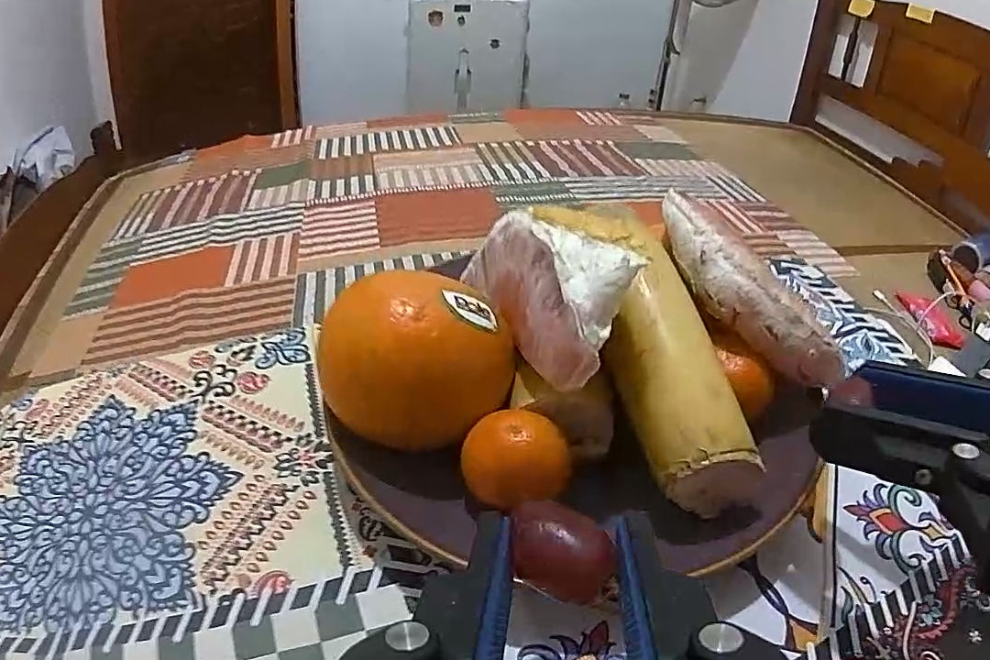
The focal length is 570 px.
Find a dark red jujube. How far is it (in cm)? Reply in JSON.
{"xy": [561, 557], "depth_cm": 11.2}
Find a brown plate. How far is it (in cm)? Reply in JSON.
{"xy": [420, 492], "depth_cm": 17.3}
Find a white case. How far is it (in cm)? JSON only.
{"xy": [467, 43], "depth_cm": 142.6}
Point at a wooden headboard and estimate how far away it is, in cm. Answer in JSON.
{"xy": [978, 90], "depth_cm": 93.1}
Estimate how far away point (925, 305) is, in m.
0.72
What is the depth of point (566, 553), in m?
0.11
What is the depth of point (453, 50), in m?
1.43
